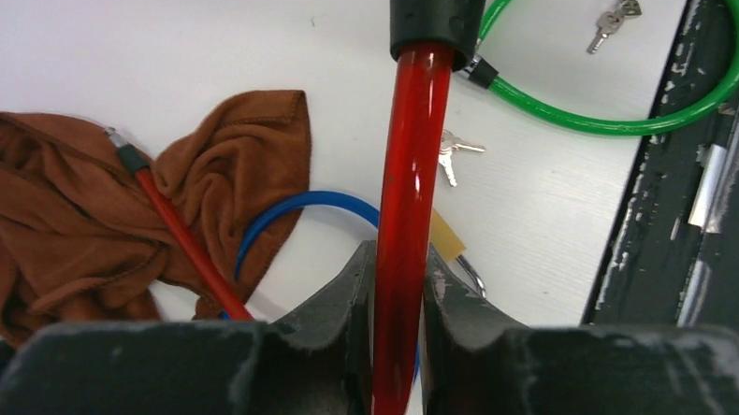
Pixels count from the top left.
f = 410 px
**how far till the fingertips are even with the silver key at (x=610, y=21)**
approximately 10.2 inches

**how far till the fingertips are even with the brown cloth at (x=89, y=246)**
approximately 4.1 inches

**Is the silver key at (x=610, y=21) right of the gripper or left of it?**
right

**In the left-right direction, how far is the brown cloth at (x=89, y=246) from the fingers?**
left: 10.3 inches

